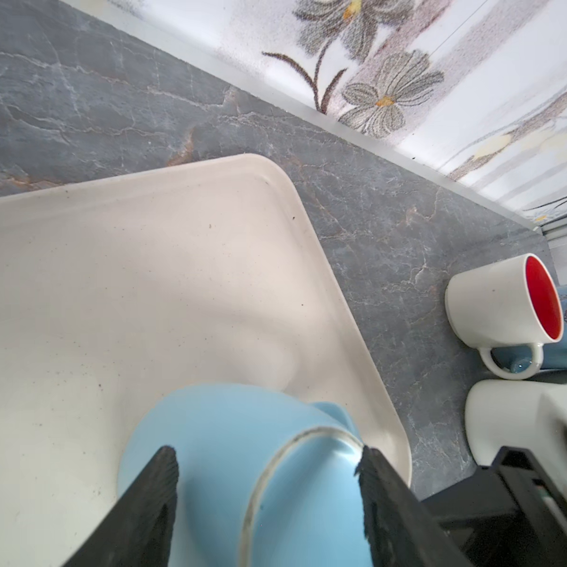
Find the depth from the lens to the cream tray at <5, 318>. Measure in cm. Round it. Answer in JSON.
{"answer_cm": 14}
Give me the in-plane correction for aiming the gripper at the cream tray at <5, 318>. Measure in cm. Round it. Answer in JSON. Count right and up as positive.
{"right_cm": -12, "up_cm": 1}
